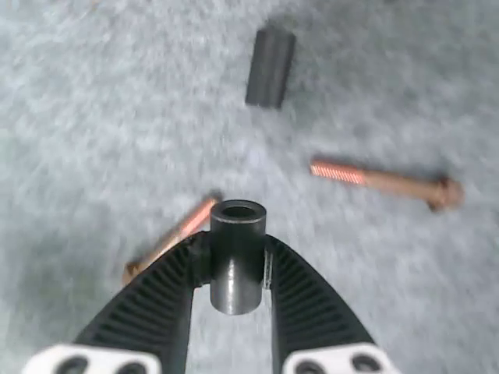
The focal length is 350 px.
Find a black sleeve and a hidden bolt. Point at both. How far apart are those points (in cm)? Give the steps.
Black sleeve: at (235, 229), depth ≈ 11.7 cm
Hidden bolt: at (189, 224), depth ≈ 19.4 cm
Difference in the image plane ≈ 3.1 cm
Depth difference = 19.4 - 11.7 = 7.7 cm
Distance = √(difference in the image plane² + depth difference²) = √(3.1² + 7.7²) = 8.3 cm
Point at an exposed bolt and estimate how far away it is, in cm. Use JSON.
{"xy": [382, 183], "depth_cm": 18.2}
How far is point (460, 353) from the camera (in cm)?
22.1
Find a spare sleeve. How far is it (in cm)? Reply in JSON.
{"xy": [270, 68], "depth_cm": 15.7}
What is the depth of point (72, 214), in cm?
20.4
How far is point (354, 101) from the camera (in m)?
0.175
